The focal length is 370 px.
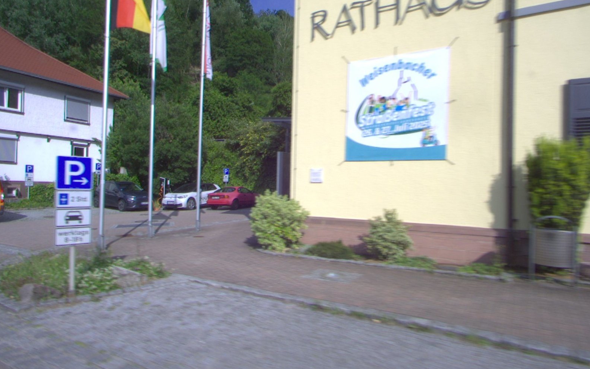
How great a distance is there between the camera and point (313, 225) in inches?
314

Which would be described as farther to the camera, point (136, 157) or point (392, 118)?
point (136, 157)

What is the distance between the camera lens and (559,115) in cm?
582

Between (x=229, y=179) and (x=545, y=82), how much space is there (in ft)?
70.1

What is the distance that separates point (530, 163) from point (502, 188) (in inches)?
26.4

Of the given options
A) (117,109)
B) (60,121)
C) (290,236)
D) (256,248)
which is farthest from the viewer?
(117,109)

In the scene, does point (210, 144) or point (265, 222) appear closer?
point (265, 222)

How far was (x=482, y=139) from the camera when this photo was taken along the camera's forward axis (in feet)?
21.0

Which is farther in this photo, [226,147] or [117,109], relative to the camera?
[117,109]

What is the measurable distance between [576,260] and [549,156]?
1.42 m

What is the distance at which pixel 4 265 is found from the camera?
6.43 metres

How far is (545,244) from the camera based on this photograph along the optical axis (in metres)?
5.07

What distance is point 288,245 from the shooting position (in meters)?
8.15

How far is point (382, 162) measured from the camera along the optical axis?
288 inches

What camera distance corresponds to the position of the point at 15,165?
21421 millimetres

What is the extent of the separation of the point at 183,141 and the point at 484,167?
2111cm

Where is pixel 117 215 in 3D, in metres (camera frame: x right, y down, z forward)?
(-8.73, 1.45, 18.13)

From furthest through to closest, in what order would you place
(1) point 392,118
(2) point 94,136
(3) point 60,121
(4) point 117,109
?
(4) point 117,109 → (2) point 94,136 → (3) point 60,121 → (1) point 392,118

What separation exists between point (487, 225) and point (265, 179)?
756 inches

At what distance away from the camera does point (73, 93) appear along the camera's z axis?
2393cm

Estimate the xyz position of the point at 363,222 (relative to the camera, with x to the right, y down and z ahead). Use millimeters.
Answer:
(1392, 741, 7426)

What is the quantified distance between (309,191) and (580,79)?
5143 mm

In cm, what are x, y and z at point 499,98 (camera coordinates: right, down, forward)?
(351, -141, 626)
